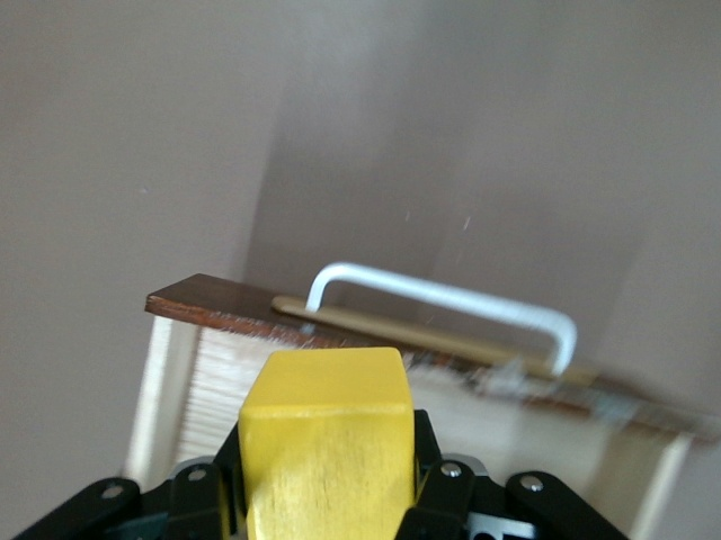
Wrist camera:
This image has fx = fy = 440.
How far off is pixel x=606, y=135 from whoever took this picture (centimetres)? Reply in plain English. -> The depth at pixel x=606, y=135 is 38.1 cm.
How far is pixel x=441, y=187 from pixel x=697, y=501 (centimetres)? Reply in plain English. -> The distance of pixel x=441, y=187 from pixel x=697, y=501 is about 42.0 cm.
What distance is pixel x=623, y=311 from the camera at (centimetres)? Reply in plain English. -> The camera is separated from pixel x=623, y=311 by 41.6 cm.
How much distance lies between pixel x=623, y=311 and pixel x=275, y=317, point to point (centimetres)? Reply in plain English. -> The distance from pixel x=623, y=311 to pixel x=275, y=317 is 35.0 cm.
